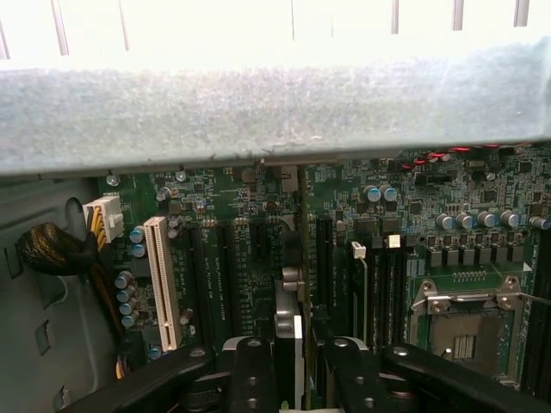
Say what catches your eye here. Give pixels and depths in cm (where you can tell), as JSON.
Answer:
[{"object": "motherboard", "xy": [412, 223], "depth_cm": 21.2}, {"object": "gpu", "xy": [289, 331]}]

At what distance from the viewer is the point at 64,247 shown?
0.489 feet

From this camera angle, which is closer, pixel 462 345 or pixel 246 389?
pixel 246 389

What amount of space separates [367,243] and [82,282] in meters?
0.168

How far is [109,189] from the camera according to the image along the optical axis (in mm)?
204

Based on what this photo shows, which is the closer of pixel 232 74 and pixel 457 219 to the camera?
pixel 232 74

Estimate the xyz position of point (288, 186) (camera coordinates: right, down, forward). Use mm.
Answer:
(9, -15, 206)

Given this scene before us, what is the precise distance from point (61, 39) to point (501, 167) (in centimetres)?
27.9

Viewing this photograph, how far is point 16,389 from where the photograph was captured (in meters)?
0.145

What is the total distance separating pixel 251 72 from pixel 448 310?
228 millimetres

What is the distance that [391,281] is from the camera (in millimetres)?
219

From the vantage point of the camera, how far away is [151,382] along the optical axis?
0.269ft

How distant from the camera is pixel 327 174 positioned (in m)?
0.205

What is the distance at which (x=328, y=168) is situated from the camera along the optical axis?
0.204 m

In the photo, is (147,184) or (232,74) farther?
(147,184)

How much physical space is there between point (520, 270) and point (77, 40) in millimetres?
316

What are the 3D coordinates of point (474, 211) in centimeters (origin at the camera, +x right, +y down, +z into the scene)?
(12.5, 0.0, 21.0)

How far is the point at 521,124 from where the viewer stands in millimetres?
52
